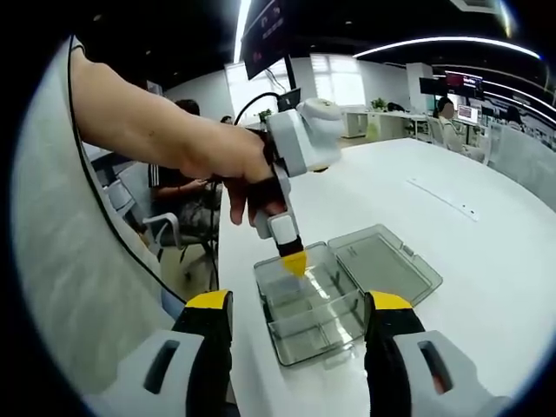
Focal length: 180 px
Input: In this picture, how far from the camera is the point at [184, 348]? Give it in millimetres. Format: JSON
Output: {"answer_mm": 42}
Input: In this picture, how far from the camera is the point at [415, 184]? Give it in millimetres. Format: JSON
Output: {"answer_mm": 472}
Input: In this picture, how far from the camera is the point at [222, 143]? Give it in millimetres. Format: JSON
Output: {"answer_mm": 146}
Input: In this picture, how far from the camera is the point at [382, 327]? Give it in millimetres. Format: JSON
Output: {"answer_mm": 65}
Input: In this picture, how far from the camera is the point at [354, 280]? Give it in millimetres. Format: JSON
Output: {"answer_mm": 212}
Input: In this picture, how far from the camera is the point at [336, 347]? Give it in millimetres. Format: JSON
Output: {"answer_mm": 144}
